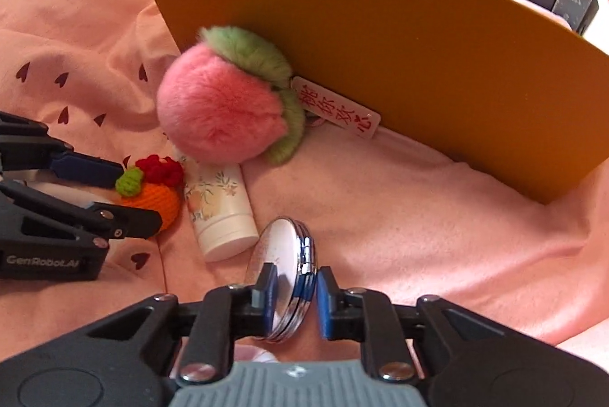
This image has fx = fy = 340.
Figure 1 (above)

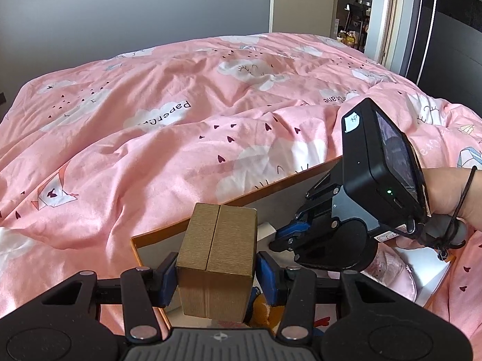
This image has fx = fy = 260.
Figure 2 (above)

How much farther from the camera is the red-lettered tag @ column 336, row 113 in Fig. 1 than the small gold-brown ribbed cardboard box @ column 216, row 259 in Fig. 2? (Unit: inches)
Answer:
2.8 inches
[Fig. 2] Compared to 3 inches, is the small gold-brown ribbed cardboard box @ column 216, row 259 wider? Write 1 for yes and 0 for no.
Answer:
0
